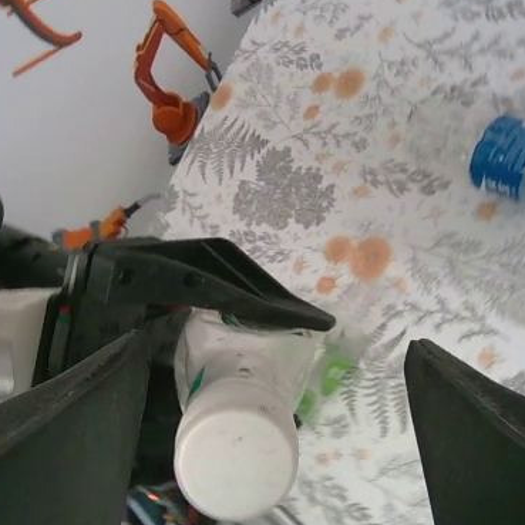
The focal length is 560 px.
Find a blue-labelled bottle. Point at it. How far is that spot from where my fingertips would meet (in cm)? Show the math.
Where the fingertips would meet: pixel (276, 347), depth ≈ 14.9 cm
Blue-labelled bottle: pixel (518, 158), depth ≈ 43.3 cm
Ahead = object depth - fingertip depth = 43.3 - 14.9 = 28.4 cm
Right of the fingertips ≈ 18.5 cm
Down from the fingertips ≈ -11.0 cm
Straight-line distance = sqrt(ahead^2 + right^2 + down^2) = sqrt(28.4^2 + 18.5^2 + (-11.0)^2) = 35.6 cm
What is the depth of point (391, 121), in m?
0.595
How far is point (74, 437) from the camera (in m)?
0.095
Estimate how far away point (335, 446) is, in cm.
52.8
